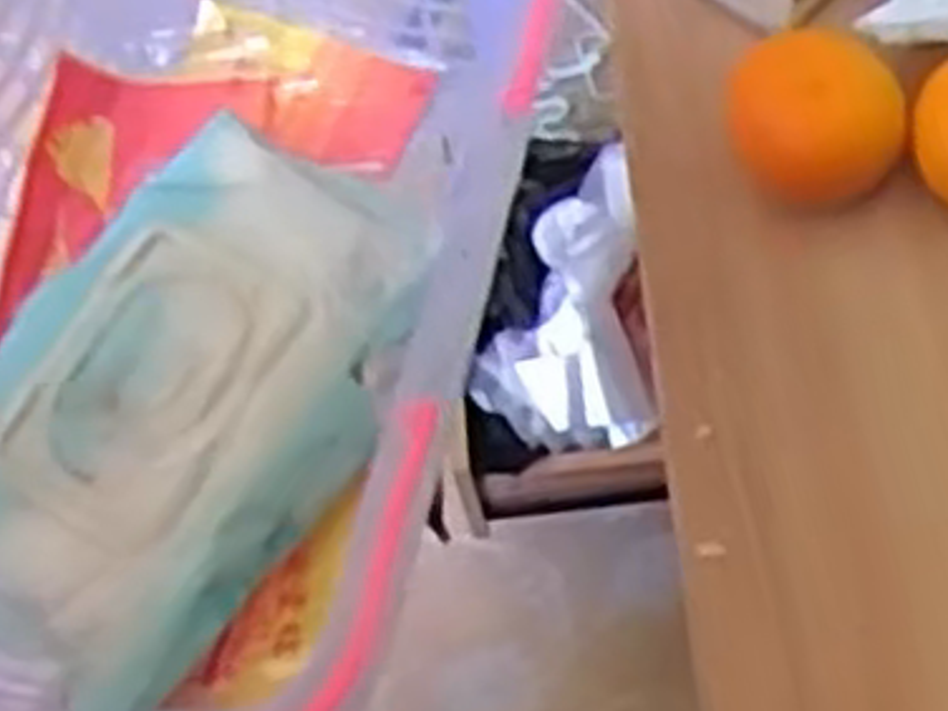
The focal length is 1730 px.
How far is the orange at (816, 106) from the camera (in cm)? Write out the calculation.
Opposite edges: (724, 117), (909, 117)
Actual span ≈ 7.6 cm
Span in pixels = 909 - 724 = 185 px
Distance = focal length × actual span / span in pixels = 1730 × 7.6 / 185 = 71.1 cm
